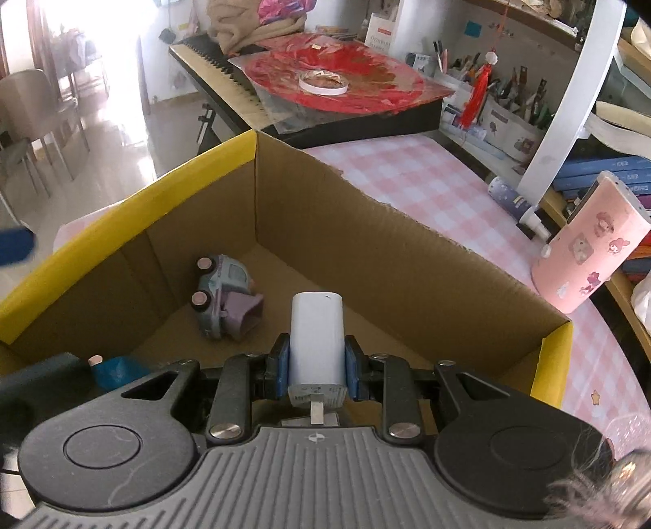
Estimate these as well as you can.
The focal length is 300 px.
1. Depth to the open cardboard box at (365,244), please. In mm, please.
Roughly 187mm from the viewpoint.
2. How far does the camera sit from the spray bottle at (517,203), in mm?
Depth: 349mm.
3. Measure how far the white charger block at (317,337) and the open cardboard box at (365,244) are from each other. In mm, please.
I get 82mm.
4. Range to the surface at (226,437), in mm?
Maybe 52mm.
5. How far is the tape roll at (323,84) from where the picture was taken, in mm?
The tape roll at (323,84) sits about 411mm away.
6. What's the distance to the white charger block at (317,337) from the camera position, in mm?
Roughly 126mm.
